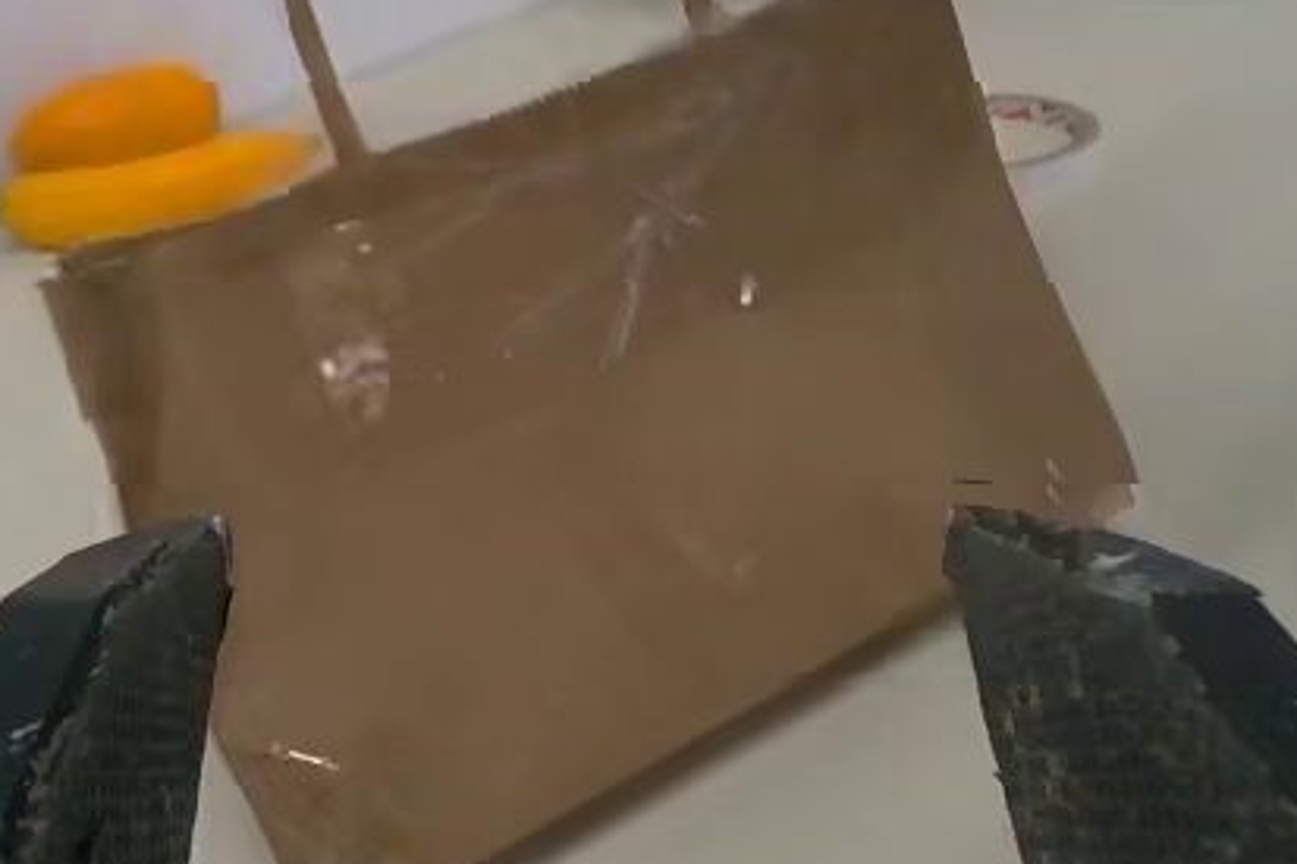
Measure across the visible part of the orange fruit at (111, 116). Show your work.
Actual span ≈ 11.5 cm
Endpoints: (10, 138), (219, 93)
Span in the image = √((219 − 10)² + (138 − 93)²) = 214 px
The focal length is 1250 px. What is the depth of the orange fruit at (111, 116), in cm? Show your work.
Distance from the camera = focal length × actual span / span in the image = 1250 × 11.5 / 214 = 67.2 cm
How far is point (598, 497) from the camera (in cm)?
25.1
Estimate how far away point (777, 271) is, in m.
0.266
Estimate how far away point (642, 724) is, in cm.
24.7
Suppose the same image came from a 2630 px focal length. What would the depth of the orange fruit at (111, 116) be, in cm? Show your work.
Distance from the camera = focal length × actual span / span in the image = 2630 × 11.5 / 214 = 141.3 cm
